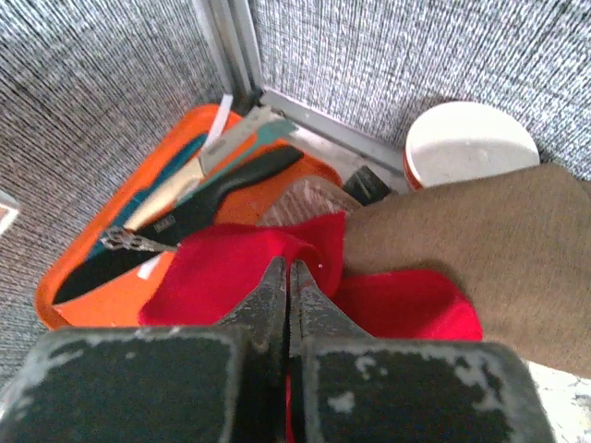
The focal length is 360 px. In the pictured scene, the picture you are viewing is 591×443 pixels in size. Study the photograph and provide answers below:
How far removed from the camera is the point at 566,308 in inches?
10.20

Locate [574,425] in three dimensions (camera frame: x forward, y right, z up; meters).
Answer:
(0.309, 0.241, -0.174)

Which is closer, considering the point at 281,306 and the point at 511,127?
the point at 281,306

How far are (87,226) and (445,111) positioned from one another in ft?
1.296

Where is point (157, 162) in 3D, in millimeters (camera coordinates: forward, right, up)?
(427, -163, 71)

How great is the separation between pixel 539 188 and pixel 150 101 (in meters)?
0.379

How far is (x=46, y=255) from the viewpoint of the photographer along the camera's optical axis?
1.221 feet

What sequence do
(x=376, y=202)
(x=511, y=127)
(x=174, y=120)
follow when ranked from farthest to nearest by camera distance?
(x=174, y=120), (x=511, y=127), (x=376, y=202)

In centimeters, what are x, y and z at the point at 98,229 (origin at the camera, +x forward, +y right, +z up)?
(40.3, -22.1, -0.7)

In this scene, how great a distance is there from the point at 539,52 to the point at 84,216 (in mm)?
452

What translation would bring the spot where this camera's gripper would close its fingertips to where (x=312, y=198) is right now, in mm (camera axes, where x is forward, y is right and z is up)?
(187, 22, 40)

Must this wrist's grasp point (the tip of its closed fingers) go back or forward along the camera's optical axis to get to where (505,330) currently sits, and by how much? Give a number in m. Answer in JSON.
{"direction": "forward", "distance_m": 0.114}

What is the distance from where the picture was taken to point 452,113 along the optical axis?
1.132 ft

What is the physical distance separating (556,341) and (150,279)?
36.5 cm

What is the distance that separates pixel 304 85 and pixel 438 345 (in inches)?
17.82

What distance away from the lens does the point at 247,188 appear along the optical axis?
407 mm

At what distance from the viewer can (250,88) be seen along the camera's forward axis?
0.470 m

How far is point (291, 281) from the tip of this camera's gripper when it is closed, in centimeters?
3.6

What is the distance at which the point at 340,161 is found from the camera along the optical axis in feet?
1.365

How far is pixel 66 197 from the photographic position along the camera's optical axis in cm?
35.9

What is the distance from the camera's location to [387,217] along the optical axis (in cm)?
29.0

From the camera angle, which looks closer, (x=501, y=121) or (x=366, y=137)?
(x=501, y=121)

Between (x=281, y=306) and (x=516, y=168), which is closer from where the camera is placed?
(x=281, y=306)

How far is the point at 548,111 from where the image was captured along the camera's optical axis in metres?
0.316

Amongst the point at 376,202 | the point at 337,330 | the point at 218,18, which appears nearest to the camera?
the point at 337,330

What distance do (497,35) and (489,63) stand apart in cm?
2.6

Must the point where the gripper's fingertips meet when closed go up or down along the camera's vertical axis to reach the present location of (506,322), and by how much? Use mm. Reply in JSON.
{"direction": "down", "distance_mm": 55}
